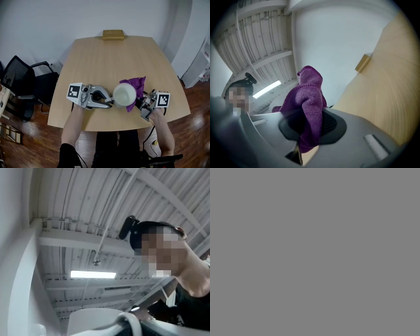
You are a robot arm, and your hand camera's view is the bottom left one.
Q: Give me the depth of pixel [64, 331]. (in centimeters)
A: Approximately 355.0 cm.
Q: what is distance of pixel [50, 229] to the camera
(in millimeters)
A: Approximately 1812 mm.
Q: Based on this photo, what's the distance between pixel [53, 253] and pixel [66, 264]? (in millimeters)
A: Approximately 418 mm.
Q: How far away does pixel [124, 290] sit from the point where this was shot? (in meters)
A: Approximately 3.475 m.
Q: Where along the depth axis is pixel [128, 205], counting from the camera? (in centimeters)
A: Approximately 177.8 cm.
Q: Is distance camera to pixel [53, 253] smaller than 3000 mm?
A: Yes.
